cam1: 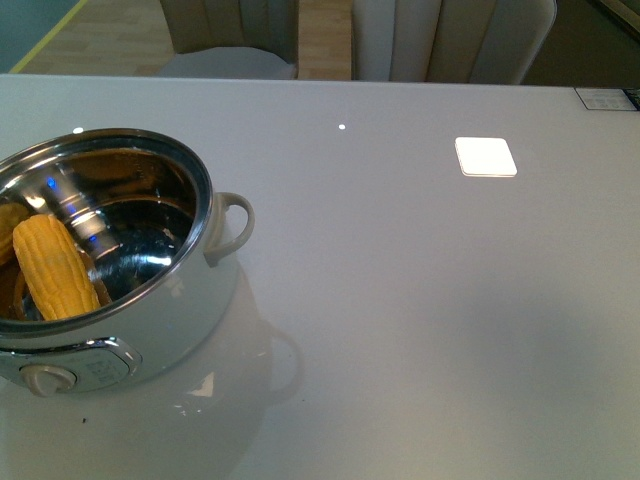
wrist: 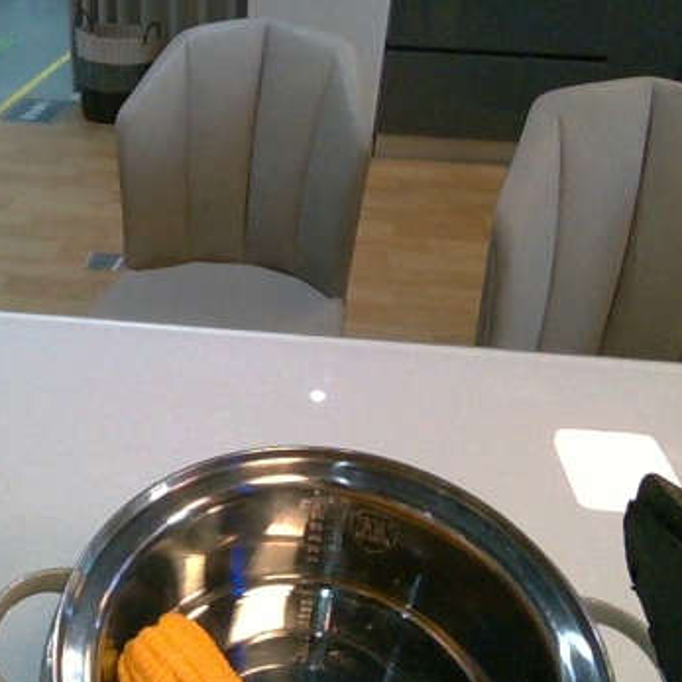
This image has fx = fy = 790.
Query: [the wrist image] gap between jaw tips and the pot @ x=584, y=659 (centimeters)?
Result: Approx. 30.6 centimeters.
